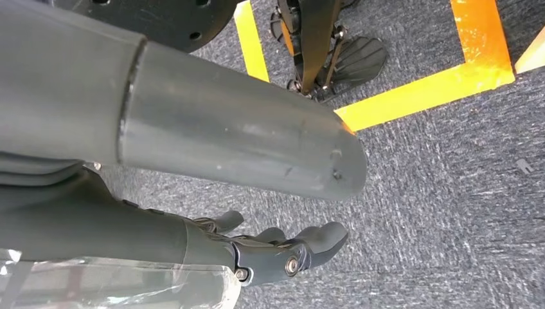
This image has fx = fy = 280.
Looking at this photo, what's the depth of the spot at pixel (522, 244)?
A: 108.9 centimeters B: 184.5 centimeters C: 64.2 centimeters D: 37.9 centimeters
D

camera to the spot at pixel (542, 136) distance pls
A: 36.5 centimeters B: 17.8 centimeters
A

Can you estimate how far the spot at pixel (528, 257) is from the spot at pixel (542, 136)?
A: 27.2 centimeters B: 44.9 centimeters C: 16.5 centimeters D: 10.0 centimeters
C

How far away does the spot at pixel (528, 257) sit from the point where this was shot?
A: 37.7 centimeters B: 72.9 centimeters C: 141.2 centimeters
A

